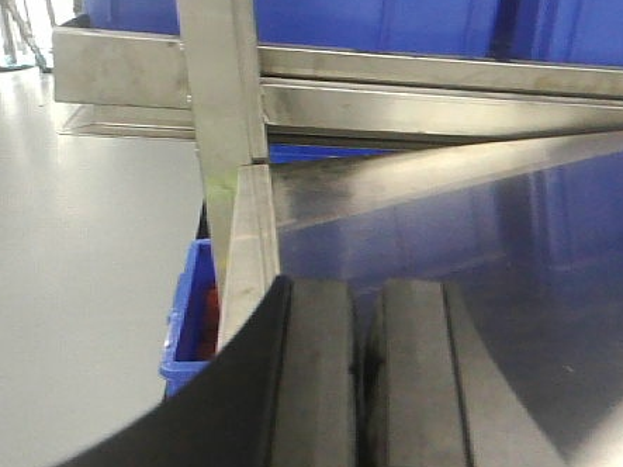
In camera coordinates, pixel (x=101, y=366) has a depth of 61.2 inches.
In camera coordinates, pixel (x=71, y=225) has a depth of 87.6 inches.
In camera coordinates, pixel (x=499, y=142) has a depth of 27.3 inches.
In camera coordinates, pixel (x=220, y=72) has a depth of 23.9 inches.
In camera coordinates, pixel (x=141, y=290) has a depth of 72.2 inches.
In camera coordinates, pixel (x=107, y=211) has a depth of 90.6 inches.
